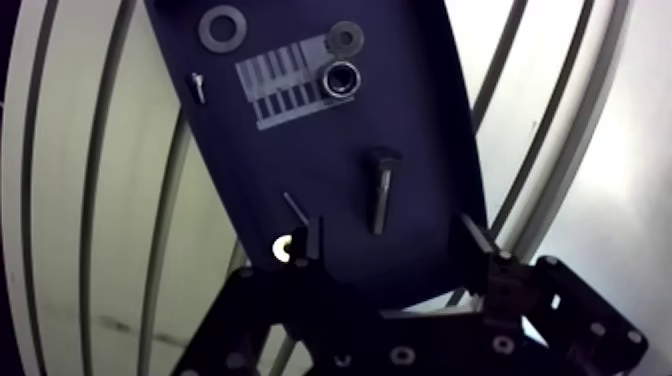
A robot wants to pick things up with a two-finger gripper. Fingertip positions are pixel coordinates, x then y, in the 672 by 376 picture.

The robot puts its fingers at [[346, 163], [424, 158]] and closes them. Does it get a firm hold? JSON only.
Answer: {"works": true}

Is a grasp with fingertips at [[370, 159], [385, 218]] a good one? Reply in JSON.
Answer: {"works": false, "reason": "too_narrow"}

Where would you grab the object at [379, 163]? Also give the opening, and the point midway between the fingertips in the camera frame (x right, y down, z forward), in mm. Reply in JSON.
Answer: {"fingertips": [[346, 182], [408, 197]], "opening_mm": 36, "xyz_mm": [30, -1, 204]}

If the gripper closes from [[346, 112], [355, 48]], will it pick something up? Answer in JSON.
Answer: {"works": true}

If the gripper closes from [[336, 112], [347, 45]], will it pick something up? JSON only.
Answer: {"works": true}

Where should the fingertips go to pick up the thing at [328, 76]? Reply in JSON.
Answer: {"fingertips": [[311, 107], [366, 48]]}

